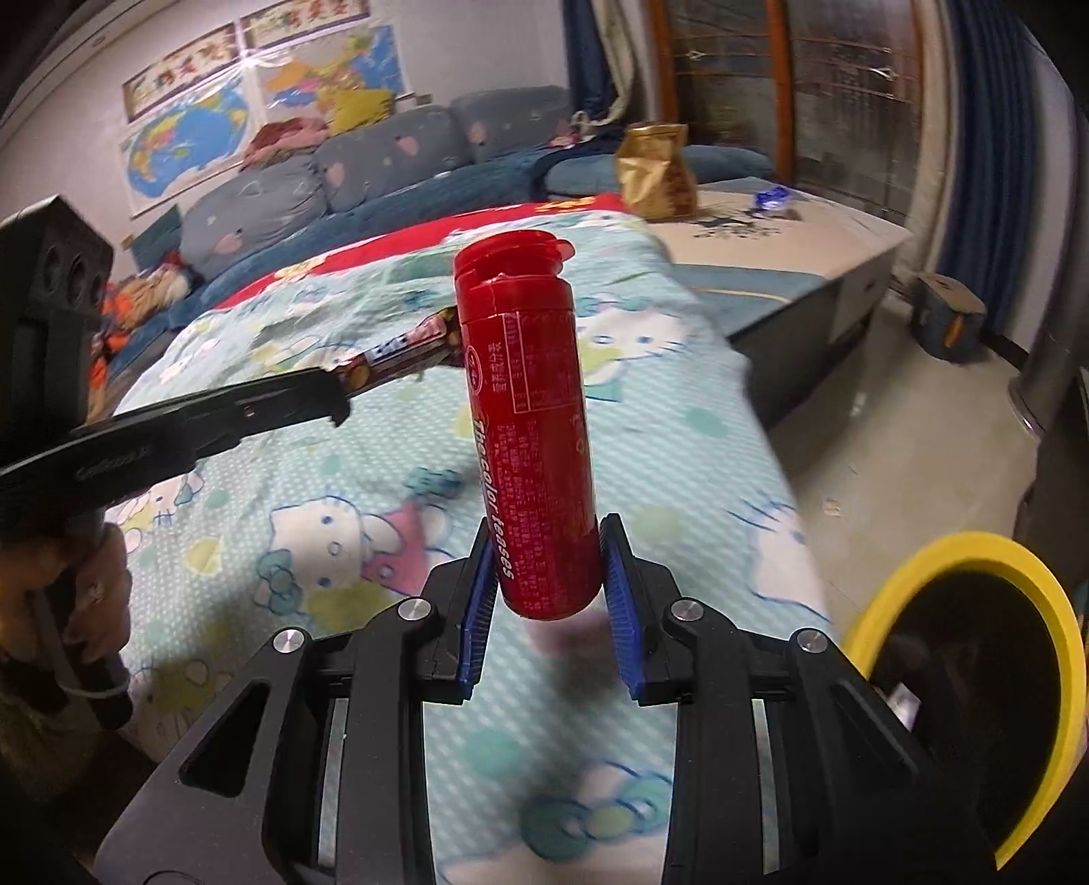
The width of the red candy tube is 26 millimeters.
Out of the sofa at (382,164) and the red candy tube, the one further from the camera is the sofa.
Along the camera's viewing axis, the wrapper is 164 millimeters out.
